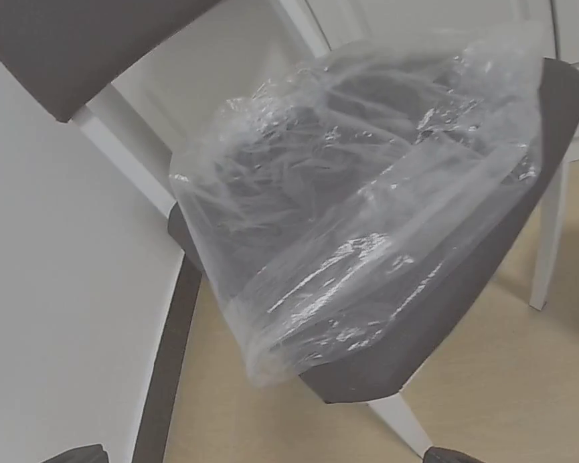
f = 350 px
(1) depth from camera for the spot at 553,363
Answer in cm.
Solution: 47.1cm.
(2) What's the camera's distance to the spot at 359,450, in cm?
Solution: 52.4cm.
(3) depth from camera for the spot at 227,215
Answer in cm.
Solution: 28.0cm.
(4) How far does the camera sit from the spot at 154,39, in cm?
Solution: 38.2cm.
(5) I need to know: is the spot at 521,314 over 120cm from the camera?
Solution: No.
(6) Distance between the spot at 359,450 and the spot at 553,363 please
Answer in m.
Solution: 0.364m.
